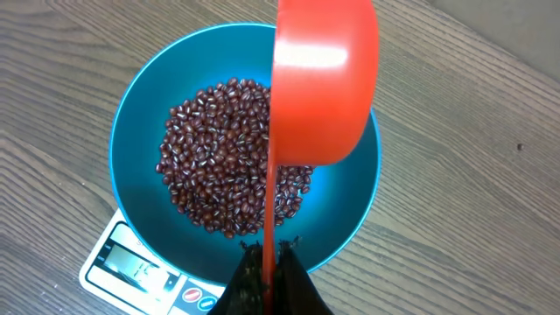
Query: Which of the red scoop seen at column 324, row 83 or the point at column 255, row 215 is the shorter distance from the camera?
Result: the red scoop seen at column 324, row 83
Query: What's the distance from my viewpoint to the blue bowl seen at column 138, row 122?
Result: 18.5 cm
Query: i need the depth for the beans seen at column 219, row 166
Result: 21.2 cm
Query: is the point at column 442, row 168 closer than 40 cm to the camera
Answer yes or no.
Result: yes
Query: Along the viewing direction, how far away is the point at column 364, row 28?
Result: 9.1 cm
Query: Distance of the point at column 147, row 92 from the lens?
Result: 18.5 cm
